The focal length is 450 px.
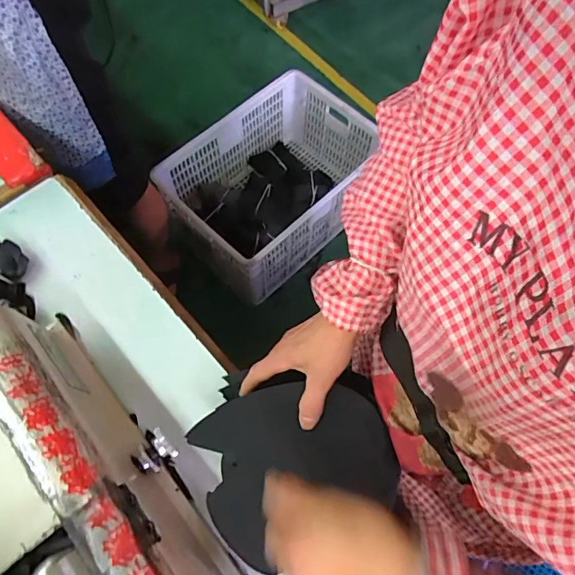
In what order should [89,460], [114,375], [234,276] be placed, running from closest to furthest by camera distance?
[89,460], [114,375], [234,276]

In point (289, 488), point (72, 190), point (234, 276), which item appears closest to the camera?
point (289, 488)

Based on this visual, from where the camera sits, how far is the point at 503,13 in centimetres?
26.3

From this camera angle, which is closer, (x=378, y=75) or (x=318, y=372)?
(x=318, y=372)

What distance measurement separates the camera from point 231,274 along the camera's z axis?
137.3cm

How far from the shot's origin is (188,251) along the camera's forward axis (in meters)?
1.296

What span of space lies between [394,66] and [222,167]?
93.1cm

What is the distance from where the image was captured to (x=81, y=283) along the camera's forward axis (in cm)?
59.7

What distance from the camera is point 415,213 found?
29.1 centimetres

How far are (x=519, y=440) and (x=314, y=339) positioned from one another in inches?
7.51

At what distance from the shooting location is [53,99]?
2.366 ft

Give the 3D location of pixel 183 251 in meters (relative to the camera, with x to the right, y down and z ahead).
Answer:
(-0.299, -0.104, 1.292)

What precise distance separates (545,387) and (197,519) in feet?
1.263

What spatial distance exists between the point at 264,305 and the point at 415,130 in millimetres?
1055

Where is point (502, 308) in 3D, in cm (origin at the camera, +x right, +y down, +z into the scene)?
(11.8, 1.2, 24.7)

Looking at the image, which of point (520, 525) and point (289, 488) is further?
point (289, 488)

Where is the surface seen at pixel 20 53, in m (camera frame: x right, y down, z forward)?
(-0.391, -0.342, 0.657)

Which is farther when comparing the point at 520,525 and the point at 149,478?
the point at 149,478

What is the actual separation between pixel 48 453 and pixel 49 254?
319 millimetres

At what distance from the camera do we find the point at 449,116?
29.6cm

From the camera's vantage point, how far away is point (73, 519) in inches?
14.11

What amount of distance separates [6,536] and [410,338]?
1.154 ft

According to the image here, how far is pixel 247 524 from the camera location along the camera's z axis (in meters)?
0.429
